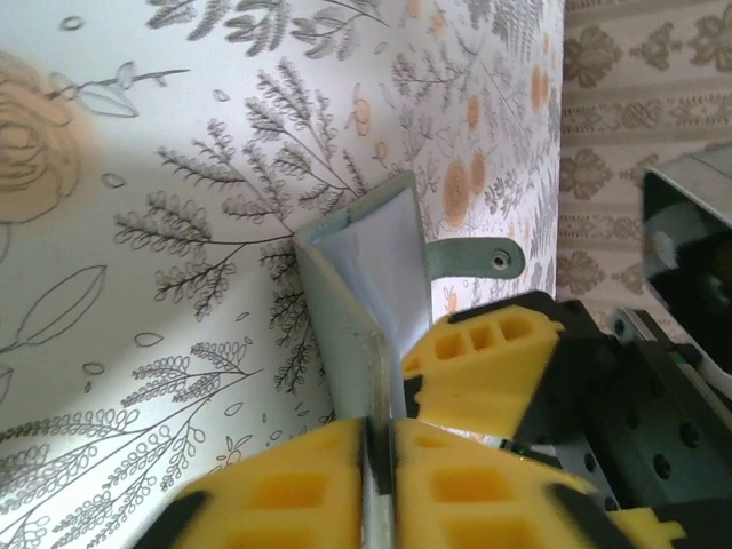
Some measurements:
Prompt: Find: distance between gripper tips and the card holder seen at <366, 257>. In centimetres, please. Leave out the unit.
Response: 8.4

